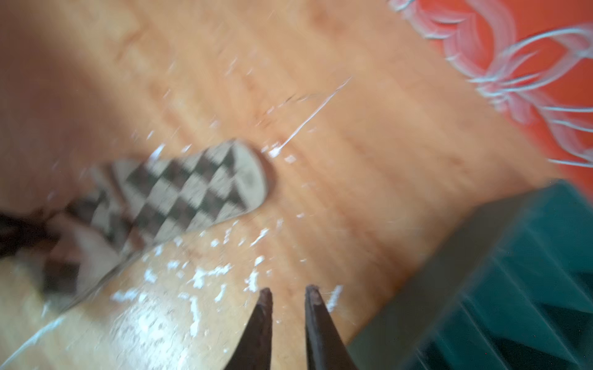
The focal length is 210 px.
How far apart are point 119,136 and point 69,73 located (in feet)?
0.352

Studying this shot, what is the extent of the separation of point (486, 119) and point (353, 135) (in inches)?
9.85

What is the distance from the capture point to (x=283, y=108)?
0.292 metres

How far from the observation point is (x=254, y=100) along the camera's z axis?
289 millimetres

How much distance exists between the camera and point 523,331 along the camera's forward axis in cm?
20.6

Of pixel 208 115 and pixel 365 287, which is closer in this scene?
pixel 365 287

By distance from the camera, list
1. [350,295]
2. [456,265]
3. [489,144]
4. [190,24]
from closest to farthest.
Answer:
[456,265]
[350,295]
[190,24]
[489,144]

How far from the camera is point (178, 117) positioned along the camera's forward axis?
0.864 feet

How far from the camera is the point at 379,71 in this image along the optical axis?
34.3 centimetres

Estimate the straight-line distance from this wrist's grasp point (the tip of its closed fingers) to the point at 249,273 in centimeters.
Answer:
14.4

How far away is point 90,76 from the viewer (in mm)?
261

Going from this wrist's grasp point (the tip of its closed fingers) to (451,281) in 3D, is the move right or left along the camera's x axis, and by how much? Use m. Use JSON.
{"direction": "right", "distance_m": 0.143}

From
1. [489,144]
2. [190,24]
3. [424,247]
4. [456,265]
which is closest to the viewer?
[456,265]

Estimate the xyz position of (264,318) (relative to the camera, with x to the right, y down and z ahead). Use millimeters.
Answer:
(-9, 46, 73)

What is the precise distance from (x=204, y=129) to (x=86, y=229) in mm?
151

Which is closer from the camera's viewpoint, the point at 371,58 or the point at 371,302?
the point at 371,302

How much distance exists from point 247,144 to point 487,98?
433mm

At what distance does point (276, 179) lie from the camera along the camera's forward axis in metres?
0.260

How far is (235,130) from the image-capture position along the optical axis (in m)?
0.270

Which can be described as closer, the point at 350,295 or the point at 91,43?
the point at 350,295

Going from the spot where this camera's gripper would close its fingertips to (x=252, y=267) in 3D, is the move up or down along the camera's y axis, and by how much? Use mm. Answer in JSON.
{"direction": "down", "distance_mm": 40}

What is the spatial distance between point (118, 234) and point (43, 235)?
0.059 m

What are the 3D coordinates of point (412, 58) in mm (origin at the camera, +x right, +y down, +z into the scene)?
(216, -198, 364)

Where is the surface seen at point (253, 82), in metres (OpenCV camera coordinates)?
(-0.051, -0.129, 0.296)

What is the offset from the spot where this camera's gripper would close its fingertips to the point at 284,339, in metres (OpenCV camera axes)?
(-0.003, 0.102, 0.117)

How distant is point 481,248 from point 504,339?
11.7 cm

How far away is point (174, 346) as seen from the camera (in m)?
0.196
